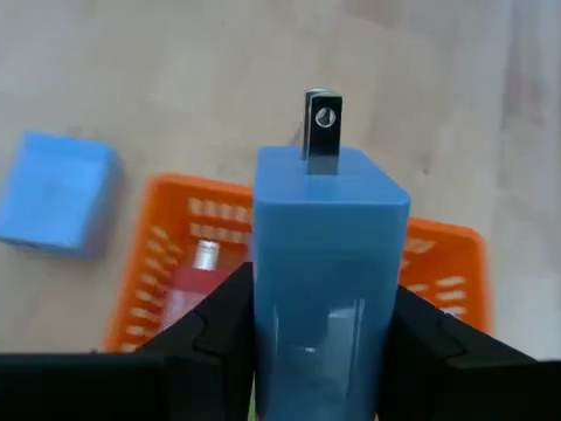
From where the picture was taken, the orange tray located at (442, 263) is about 0.183 meters away.
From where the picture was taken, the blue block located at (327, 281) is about 0.068 meters away.
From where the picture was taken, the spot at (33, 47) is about 0.233 meters away.
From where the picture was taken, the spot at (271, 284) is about 0.067 meters away.
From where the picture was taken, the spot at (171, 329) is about 0.067 meters away.
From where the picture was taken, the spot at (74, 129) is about 0.219 meters away.
